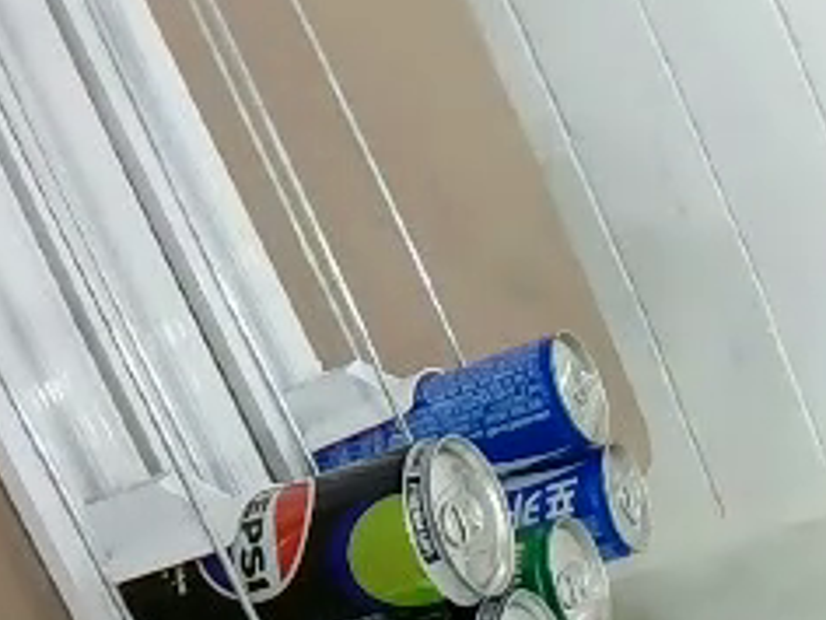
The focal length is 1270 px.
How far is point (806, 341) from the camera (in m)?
1.908
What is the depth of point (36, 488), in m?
0.435
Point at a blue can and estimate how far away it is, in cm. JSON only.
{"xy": [526, 401], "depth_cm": 52.3}
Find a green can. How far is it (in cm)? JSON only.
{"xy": [558, 551], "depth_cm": 46.7}
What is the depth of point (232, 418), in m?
0.546
